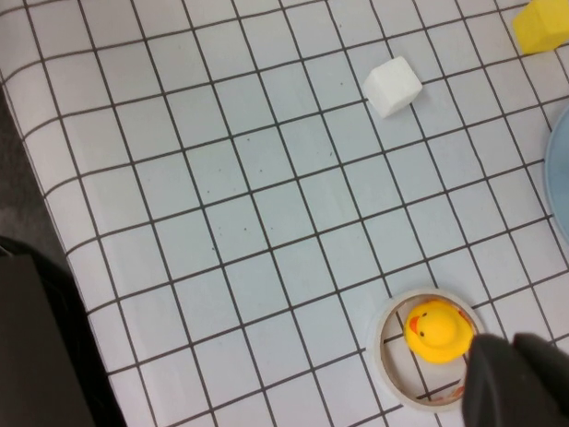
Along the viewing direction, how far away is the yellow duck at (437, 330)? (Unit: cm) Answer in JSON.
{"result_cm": 40.5}
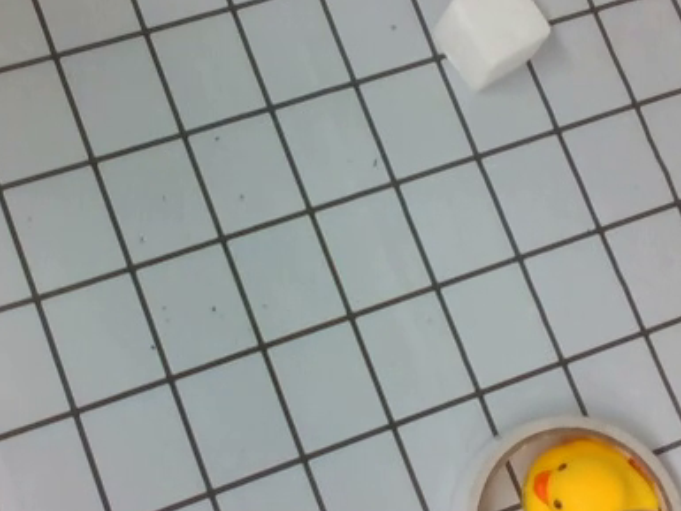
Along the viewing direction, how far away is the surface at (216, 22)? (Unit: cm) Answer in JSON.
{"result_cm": 47.1}
